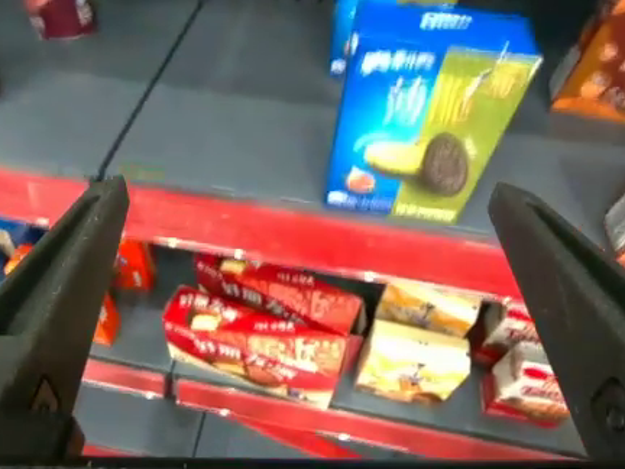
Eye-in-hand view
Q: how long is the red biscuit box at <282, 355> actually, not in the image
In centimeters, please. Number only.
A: 22.9
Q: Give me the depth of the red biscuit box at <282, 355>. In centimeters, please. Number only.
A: 58.3
